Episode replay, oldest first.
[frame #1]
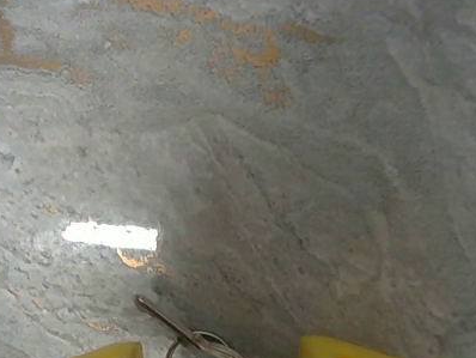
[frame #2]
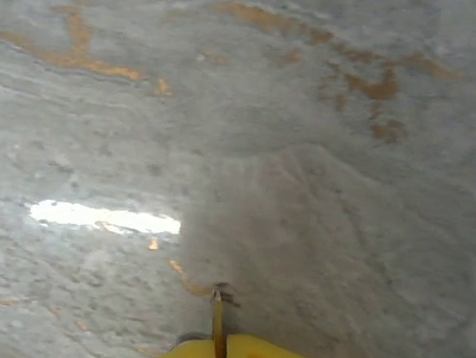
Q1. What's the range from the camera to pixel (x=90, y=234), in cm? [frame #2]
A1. 9 centimetres

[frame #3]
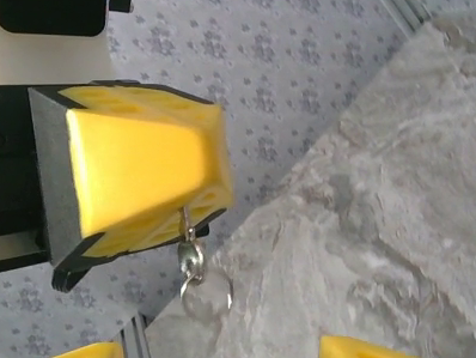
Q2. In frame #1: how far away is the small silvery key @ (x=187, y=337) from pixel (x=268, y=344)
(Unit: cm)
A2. 2 centimetres

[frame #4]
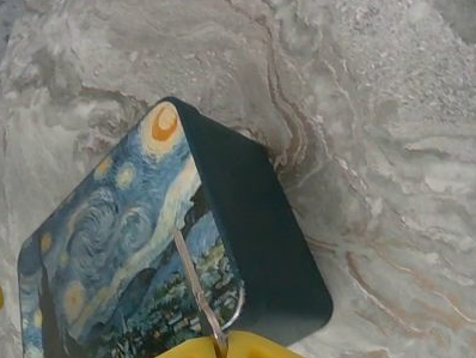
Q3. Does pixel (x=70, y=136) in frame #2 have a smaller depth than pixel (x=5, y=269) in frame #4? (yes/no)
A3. yes

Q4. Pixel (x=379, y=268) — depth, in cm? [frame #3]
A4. 50 centimetres

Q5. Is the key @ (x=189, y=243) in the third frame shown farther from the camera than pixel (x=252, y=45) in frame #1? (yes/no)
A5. yes

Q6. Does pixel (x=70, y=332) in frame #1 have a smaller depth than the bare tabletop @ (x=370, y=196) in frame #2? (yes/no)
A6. no

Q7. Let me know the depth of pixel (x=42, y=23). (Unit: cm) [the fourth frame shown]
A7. 60 centimetres

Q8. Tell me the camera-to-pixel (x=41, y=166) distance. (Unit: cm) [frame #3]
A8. 15 centimetres

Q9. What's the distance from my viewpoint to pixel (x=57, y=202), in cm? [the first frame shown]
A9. 10 centimetres

